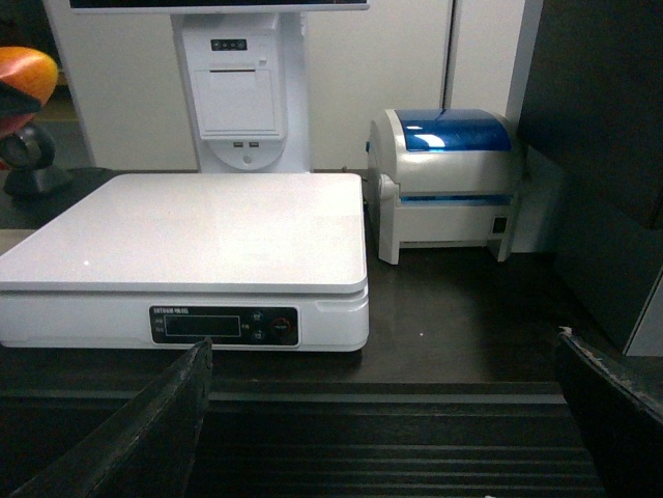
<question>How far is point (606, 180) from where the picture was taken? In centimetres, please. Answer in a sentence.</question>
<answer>The range from the camera to point (606, 180) is 33.0 centimetres.</answer>
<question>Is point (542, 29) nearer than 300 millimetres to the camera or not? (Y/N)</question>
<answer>N</answer>
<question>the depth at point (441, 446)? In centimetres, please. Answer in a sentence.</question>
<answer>From the lens, point (441, 446) is about 40.6 centimetres away.</answer>
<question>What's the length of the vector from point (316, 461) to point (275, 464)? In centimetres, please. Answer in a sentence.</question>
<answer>The straight-line distance between point (316, 461) and point (275, 464) is 4.1 centimetres.</answer>
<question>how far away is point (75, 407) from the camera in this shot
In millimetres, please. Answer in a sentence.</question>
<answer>In this image, the depth of point (75, 407) is roughly 384 millimetres.</answer>
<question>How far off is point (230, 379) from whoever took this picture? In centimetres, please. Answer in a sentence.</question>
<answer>The z-distance from the camera to point (230, 379) is 37.2 centimetres.</answer>
